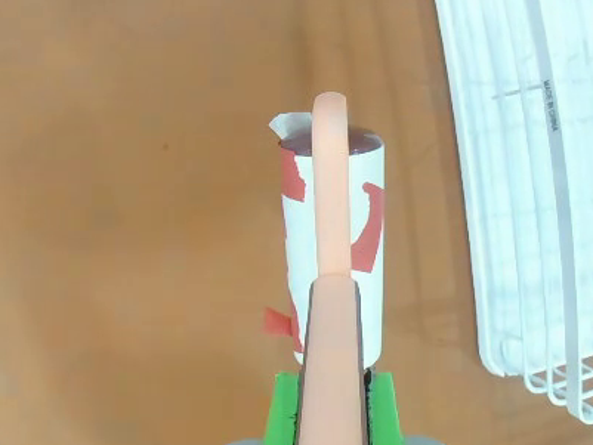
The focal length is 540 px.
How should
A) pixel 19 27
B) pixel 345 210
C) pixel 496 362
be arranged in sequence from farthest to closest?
pixel 496 362, pixel 19 27, pixel 345 210

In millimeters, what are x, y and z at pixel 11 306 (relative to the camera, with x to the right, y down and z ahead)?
(-227, 63, 380)

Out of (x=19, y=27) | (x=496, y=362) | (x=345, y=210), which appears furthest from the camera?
(x=496, y=362)

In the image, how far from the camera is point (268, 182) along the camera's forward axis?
15.83 inches

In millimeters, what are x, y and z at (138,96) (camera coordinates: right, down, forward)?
(-118, -95, 384)

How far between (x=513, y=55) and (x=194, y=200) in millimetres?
290

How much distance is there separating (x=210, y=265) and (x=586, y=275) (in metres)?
0.34

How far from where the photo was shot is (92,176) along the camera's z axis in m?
0.38

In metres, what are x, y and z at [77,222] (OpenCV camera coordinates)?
(-0.166, -0.002, 0.384)

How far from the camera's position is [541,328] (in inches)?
17.38

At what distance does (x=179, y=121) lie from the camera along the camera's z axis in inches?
15.36

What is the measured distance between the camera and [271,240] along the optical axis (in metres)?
0.41

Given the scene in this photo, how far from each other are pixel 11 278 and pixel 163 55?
20.8 cm

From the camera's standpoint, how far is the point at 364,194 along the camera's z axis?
0.17 metres

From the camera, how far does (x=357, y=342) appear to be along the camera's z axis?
14.5cm

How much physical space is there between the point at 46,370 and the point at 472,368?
358mm

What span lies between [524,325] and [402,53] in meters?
0.25

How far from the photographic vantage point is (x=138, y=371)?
398mm

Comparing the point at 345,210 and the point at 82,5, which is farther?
the point at 82,5

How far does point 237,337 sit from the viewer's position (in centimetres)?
40.7

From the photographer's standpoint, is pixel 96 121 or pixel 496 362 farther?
pixel 496 362

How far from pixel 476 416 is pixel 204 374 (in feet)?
0.80

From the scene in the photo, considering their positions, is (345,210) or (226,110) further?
(226,110)
